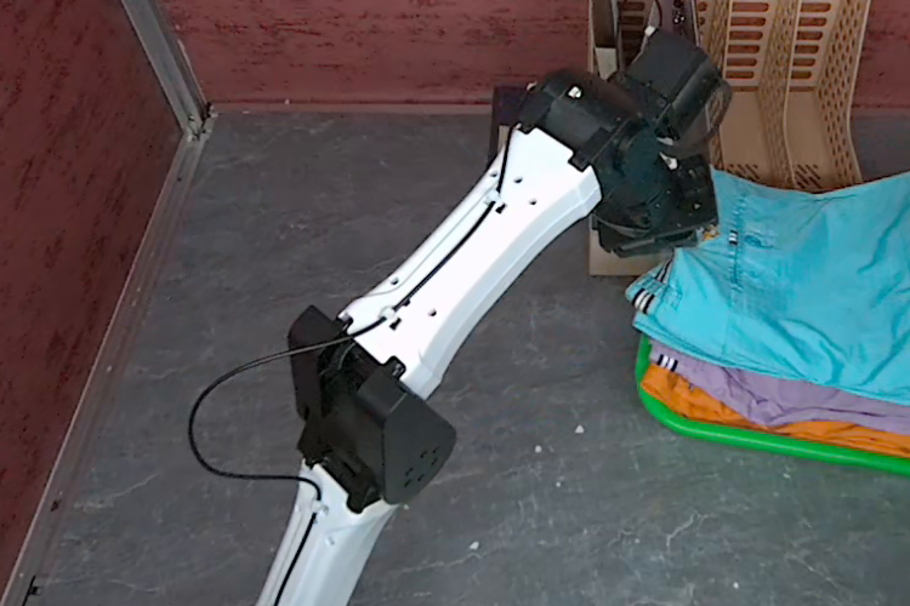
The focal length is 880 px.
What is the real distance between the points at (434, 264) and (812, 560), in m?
0.54
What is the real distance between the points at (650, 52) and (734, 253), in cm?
25.1
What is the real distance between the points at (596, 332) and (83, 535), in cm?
56.1
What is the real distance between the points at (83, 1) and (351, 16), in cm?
30.6
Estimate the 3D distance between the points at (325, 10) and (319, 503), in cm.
72.1
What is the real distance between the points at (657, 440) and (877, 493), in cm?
23.0
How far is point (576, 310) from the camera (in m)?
1.03
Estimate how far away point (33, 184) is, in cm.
91.4
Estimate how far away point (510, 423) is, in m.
0.94
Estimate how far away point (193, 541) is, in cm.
86.3
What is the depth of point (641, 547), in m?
0.86
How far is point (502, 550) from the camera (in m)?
0.85
